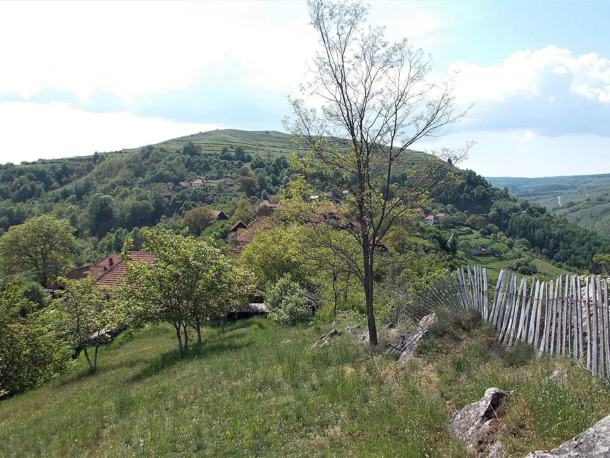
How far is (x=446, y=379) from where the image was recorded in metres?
8.08

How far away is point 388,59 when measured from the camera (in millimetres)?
11789

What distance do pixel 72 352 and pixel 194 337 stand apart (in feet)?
21.4

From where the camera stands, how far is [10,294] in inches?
785

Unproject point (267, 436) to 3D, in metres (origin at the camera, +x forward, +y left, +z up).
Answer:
(7.51, 0.71, -3.92)

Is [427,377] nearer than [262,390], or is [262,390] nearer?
[427,377]

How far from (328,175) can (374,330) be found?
5.04m

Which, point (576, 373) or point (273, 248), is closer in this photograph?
point (576, 373)

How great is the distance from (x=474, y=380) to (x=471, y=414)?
169 cm

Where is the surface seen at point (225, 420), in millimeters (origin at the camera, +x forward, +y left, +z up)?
(8680, 1748, -4184)

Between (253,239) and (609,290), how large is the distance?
1211 inches

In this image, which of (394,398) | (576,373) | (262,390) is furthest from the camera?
(262,390)

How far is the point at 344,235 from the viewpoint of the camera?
17439mm

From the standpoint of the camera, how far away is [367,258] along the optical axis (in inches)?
490

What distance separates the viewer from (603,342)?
668 centimetres

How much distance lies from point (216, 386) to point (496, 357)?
738 cm

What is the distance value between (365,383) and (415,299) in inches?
241

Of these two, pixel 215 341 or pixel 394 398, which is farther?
pixel 215 341

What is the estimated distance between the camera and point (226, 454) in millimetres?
7178

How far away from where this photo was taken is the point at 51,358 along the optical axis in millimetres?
20057

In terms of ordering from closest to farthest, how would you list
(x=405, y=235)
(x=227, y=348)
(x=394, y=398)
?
1. (x=394, y=398)
2. (x=227, y=348)
3. (x=405, y=235)

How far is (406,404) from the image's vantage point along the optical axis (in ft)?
24.3

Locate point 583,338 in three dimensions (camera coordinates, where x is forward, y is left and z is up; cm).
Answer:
(746, -515, -204)
